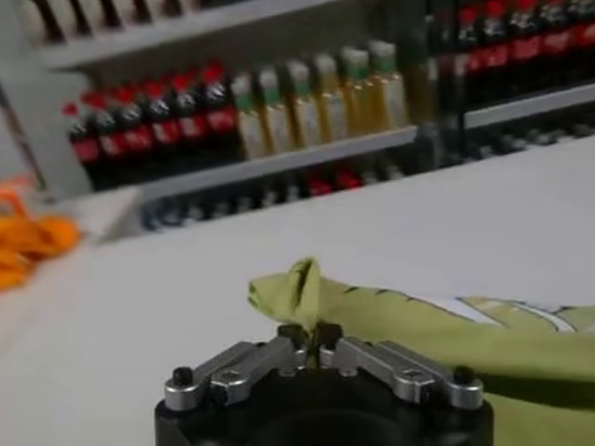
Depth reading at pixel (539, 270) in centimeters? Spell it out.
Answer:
thirty-seven centimetres
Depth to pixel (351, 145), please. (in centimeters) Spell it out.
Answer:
one hundred seven centimetres
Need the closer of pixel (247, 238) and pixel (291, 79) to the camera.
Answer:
pixel (247, 238)
